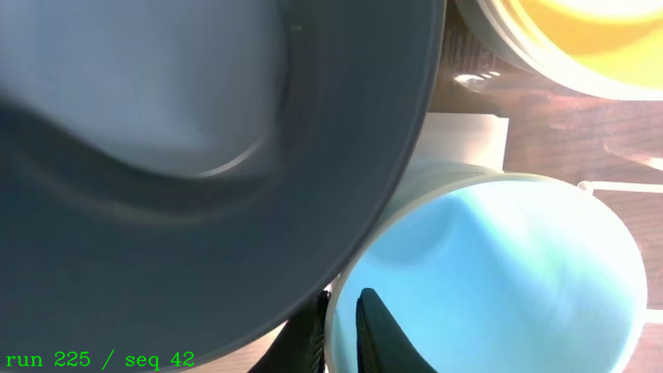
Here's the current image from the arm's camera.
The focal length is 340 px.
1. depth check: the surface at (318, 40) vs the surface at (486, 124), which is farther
the surface at (486, 124)
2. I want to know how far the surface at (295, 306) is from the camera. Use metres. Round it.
approximately 0.08 metres
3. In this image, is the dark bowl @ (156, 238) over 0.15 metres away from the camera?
nope
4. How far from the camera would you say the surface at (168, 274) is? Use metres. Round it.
approximately 0.11 metres
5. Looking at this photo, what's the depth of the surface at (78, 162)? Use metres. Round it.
approximately 0.13 metres
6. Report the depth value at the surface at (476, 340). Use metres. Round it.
approximately 0.12 metres
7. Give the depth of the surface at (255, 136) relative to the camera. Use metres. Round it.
approximately 0.13 metres
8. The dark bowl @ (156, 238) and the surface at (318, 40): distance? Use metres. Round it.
approximately 0.09 metres
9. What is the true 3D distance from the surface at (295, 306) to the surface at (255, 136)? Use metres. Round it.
approximately 0.08 metres
